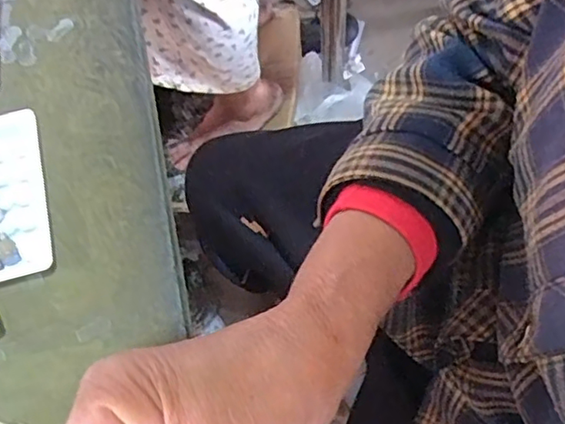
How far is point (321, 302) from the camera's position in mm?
224

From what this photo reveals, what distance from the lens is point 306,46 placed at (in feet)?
3.562

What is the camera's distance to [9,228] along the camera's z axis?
32.3 centimetres

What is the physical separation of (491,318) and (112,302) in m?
0.199

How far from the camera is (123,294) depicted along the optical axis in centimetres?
30.7

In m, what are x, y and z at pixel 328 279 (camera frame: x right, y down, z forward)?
(0.019, 0.028, 0.232)

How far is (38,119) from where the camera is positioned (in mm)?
350

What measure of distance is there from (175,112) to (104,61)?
0.750m

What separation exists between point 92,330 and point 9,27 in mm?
204

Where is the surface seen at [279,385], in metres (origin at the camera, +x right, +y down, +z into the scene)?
(-0.001, 0.060, 0.195)

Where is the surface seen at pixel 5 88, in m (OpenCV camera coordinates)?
(-0.163, -0.071, 0.365)

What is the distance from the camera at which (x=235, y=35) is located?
2.460 ft

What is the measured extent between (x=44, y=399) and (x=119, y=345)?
4.3cm

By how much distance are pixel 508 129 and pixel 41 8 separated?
0.293 m

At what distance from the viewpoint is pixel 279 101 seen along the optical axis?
977 mm

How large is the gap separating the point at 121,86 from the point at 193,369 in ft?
0.702

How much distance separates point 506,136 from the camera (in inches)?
11.38

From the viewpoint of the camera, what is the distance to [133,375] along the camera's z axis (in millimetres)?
194
